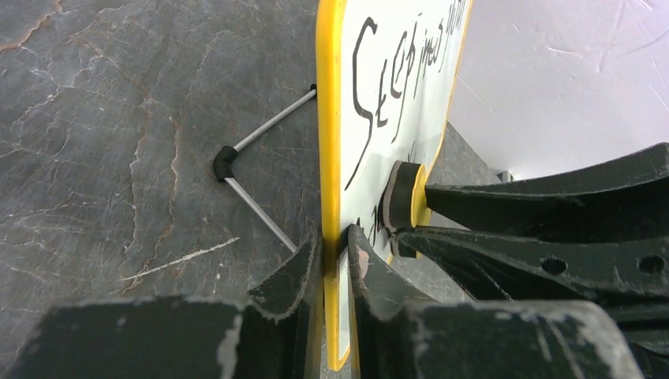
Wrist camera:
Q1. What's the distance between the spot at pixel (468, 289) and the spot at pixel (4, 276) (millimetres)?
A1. 223

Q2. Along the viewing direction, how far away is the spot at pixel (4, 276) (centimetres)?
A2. 14.1

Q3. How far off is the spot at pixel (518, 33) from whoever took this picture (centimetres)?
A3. 44.3

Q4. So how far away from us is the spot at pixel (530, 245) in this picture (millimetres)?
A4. 160

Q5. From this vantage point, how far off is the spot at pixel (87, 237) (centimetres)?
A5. 16.5

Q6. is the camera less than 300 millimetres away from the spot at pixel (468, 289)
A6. yes

